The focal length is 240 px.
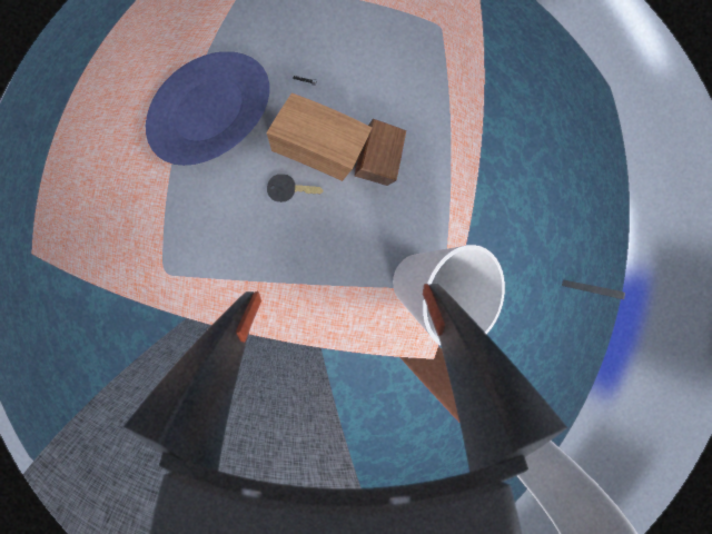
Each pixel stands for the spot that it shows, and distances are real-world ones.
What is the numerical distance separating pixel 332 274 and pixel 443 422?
167.4cm

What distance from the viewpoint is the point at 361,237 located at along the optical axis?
242mm

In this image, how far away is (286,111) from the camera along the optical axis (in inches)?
6.66

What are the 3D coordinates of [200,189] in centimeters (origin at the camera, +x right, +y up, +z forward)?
(-15.3, 7.6, 19.9)

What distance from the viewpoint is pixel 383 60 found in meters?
0.222

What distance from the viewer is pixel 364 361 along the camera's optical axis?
117.1 cm

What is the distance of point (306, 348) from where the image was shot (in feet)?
3.385

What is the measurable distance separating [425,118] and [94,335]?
1.795m

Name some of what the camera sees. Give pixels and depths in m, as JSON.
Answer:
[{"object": "key", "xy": [287, 188], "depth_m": 0.216}, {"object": "block", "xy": [317, 136], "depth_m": 0.178}, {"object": "bolt", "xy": [305, 80], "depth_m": 0.203}, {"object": "plate", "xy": [207, 108], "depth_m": 0.184}, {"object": "cup", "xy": [458, 278], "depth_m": 0.234}]

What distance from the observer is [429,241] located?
26.0cm

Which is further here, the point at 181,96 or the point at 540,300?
the point at 540,300

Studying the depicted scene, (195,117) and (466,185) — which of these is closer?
(195,117)

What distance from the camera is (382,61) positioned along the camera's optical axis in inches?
8.75

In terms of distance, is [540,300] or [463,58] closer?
[463,58]

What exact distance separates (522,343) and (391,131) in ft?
6.155

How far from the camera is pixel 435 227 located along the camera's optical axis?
10.23 inches

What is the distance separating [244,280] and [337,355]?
100.5 centimetres

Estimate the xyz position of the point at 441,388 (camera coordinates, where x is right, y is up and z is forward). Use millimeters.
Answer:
(163, -234, 410)
